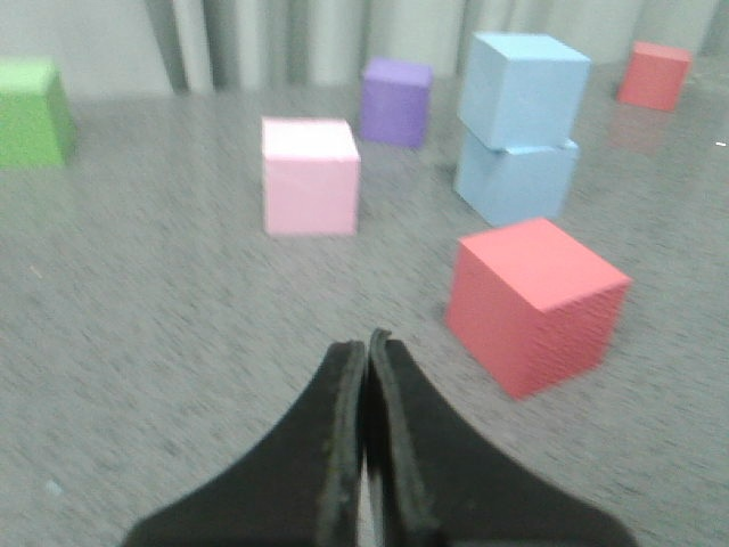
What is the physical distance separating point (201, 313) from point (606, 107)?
543 mm

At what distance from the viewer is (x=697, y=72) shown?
808 millimetres

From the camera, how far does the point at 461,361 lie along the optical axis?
301 millimetres

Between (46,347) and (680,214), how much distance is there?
1.507 feet

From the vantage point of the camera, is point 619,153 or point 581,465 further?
point 619,153

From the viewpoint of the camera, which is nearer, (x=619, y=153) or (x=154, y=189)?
(x=154, y=189)

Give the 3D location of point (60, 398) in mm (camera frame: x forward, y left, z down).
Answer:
(267, 144, 71)

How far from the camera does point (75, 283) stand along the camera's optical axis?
1.103 feet

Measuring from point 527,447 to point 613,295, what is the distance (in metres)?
0.084

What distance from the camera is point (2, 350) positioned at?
0.289 m

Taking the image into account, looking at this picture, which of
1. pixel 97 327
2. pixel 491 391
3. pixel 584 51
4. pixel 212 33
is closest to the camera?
pixel 491 391

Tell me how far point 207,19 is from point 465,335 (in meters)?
0.468

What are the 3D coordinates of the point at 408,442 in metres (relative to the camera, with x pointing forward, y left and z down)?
(0.078, -0.006, 0.027)

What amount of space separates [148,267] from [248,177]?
0.436 feet

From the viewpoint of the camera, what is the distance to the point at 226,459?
0.245 m

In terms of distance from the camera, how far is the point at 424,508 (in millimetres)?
62

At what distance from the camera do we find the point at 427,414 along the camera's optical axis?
86 mm

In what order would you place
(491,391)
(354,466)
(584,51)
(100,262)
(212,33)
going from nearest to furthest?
1. (354,466)
2. (491,391)
3. (100,262)
4. (212,33)
5. (584,51)

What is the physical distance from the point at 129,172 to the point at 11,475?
0.890 feet

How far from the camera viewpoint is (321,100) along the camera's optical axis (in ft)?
2.002

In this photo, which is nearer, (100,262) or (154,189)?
(100,262)

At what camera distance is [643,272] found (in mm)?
385

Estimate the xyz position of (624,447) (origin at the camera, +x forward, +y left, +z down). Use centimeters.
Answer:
(26.5, -12.2, 9.4)
